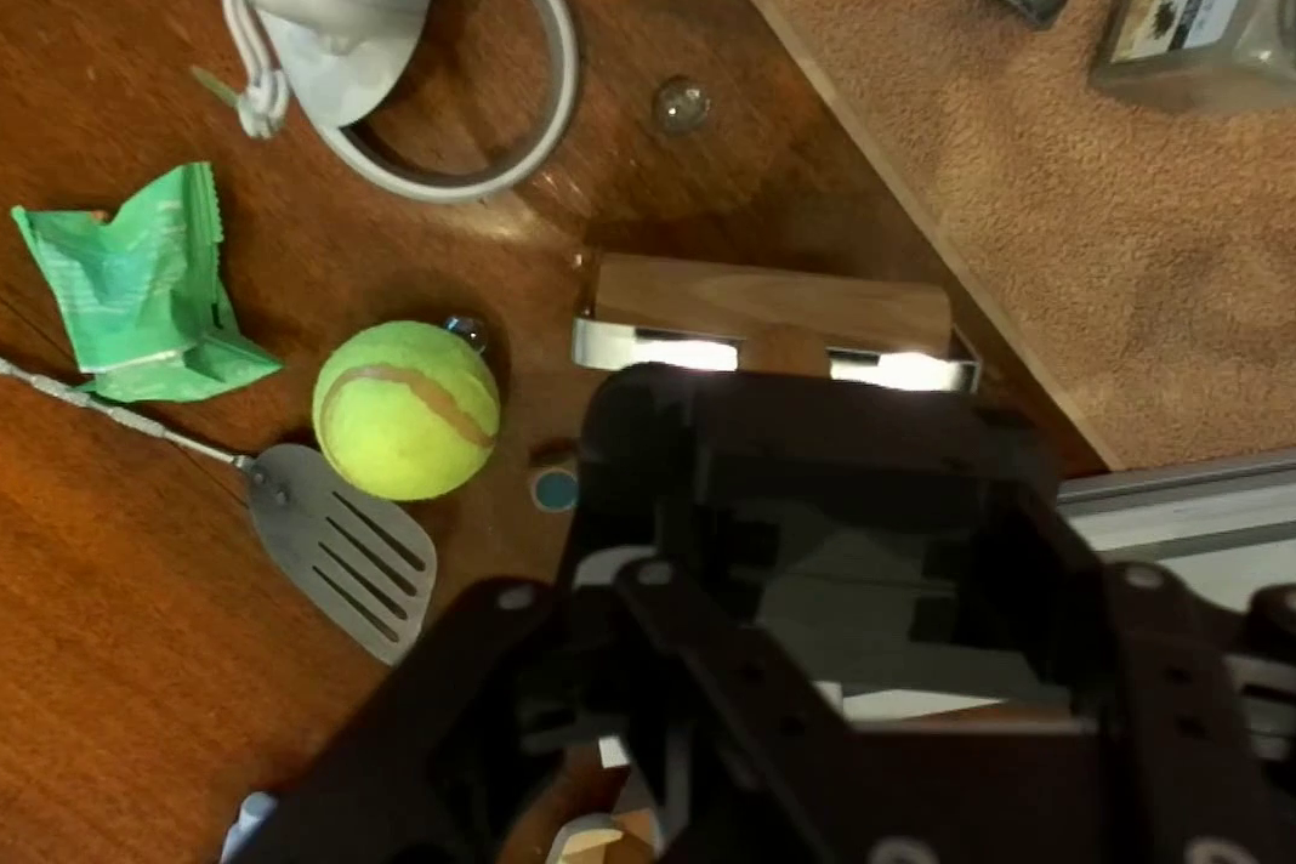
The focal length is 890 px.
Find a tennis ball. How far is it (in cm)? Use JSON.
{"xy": [407, 404], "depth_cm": 29.1}
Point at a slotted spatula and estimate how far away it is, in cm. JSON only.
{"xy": [347, 544], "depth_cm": 34.2}
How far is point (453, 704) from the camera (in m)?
0.096
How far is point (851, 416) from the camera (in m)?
0.163
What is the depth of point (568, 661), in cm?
11.4
